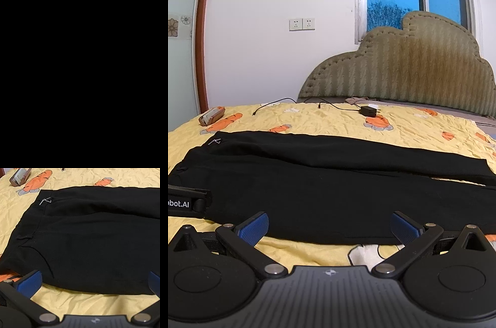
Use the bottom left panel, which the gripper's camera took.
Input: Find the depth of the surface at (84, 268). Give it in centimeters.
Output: 24.9
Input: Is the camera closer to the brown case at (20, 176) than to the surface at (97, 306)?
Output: nope
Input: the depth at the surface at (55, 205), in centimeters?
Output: 39.1
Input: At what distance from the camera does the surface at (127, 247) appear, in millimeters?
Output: 266
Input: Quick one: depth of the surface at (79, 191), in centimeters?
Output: 44.1
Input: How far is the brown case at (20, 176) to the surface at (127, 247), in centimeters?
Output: 59.7
